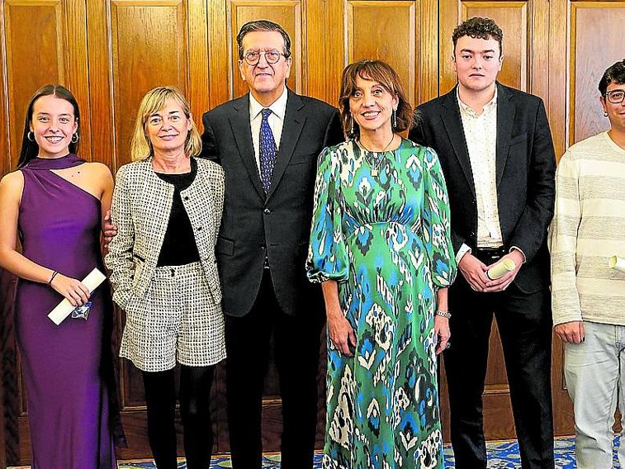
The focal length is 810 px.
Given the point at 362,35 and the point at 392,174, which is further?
the point at 362,35

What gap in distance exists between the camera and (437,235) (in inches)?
101

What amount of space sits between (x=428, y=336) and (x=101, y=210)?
1188mm

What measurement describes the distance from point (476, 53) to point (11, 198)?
1621mm

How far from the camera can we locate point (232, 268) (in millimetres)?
2712

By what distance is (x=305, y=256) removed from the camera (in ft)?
9.00

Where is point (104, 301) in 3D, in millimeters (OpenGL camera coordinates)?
(-709, -230, -2798)

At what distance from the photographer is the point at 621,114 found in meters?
2.63

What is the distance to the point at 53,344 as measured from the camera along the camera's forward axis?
2731 mm

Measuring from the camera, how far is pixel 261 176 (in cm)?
274

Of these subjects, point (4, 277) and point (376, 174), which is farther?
point (4, 277)

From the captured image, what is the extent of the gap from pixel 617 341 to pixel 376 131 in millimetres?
1061

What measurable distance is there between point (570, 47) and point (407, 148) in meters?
1.33

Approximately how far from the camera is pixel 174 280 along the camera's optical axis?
2.62 metres

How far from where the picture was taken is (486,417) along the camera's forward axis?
12.0ft

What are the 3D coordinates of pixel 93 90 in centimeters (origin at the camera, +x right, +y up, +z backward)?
(-90, 59, -336)

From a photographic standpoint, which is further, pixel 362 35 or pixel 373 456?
pixel 362 35

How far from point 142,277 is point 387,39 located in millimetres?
1537

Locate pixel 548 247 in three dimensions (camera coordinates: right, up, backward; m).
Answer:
(0.83, -0.04, -2.80)

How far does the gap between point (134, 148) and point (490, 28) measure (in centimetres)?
125

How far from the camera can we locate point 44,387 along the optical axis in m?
2.75
